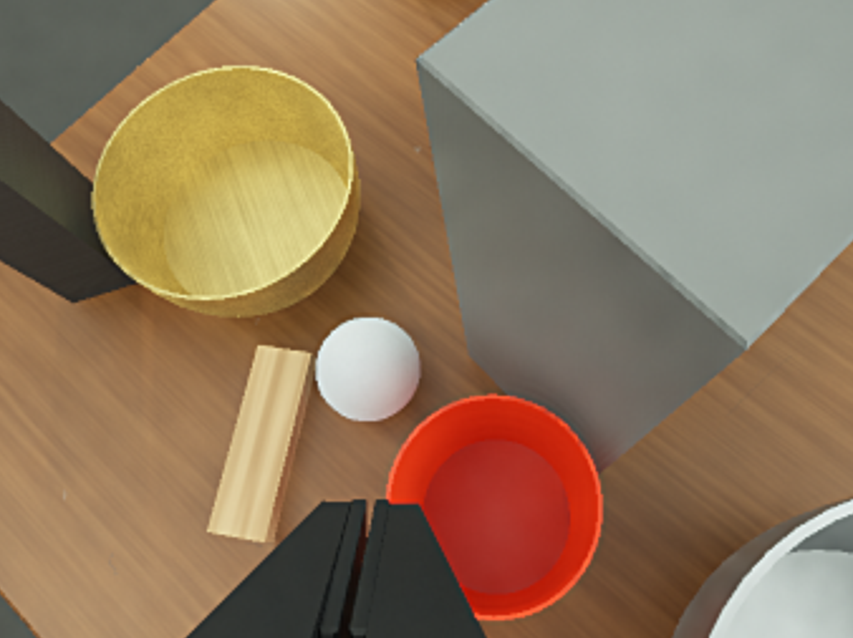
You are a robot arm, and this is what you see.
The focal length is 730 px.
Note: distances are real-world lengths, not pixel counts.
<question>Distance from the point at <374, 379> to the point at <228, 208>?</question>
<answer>Roughly 12.1 cm</answer>
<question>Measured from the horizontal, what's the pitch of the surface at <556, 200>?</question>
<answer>Roughly 89 degrees</answer>
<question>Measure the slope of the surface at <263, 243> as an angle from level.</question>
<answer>Roughly 0 degrees</answer>
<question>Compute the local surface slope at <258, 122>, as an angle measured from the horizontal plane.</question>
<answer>Roughly 72 degrees</answer>
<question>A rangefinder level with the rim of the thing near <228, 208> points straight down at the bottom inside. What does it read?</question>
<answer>Roughly 4.3 cm</answer>
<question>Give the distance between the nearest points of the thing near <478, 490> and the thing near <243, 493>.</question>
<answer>Roughly 5.3 cm</answer>
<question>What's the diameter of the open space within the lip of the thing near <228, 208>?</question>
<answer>Roughly 10.0 cm</answer>
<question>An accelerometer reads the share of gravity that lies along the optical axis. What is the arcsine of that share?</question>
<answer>Roughly 71 degrees</answer>
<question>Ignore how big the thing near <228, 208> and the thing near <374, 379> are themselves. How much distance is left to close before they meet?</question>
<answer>Roughly 2.2 cm</answer>
